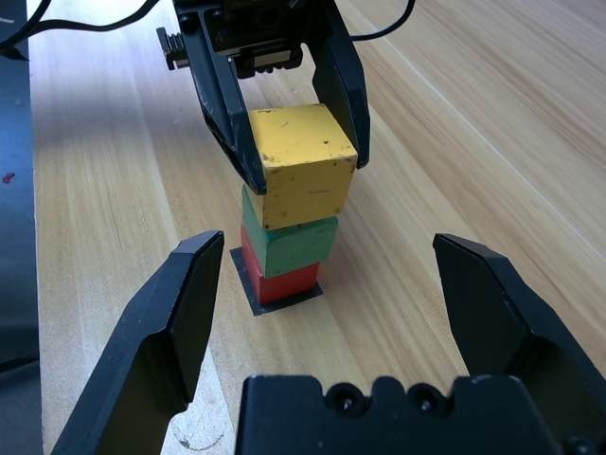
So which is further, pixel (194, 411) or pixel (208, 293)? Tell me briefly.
That would be pixel (194, 411).
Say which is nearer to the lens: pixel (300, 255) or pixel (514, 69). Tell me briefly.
Pixel (300, 255), I think.
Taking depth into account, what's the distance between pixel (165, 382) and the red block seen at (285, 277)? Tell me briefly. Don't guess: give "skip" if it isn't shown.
~14.6 cm
